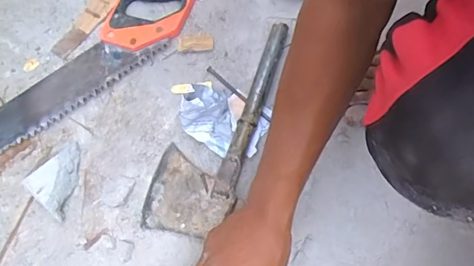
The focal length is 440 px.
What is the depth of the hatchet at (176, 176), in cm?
62.0
